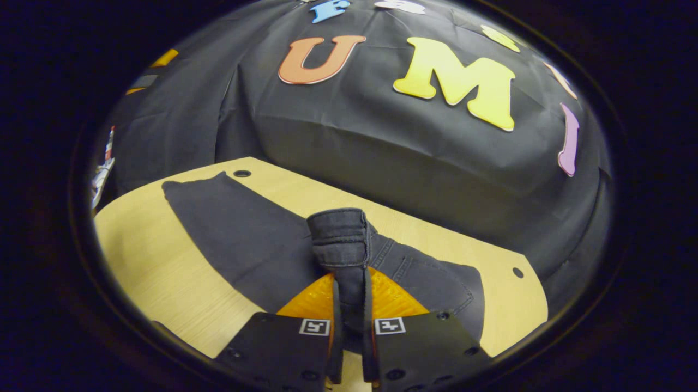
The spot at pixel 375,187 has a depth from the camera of 55.9 cm.
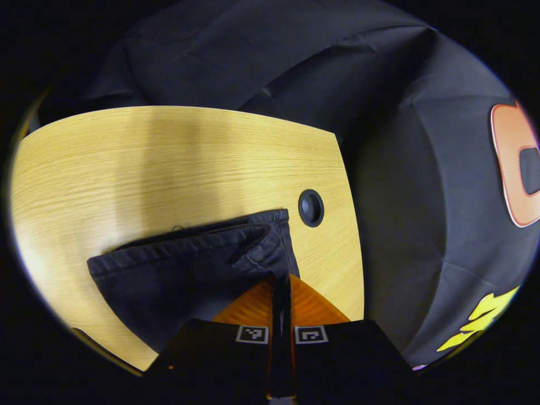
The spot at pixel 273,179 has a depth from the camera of 21.3 cm.
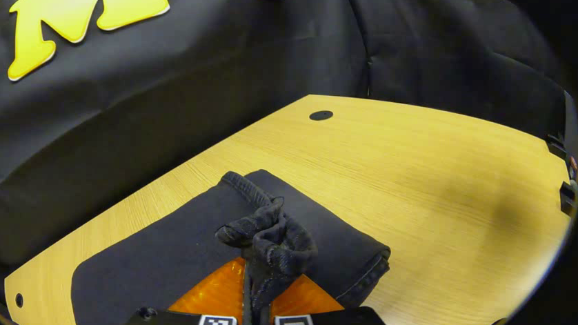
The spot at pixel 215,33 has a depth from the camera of 36.9 cm.
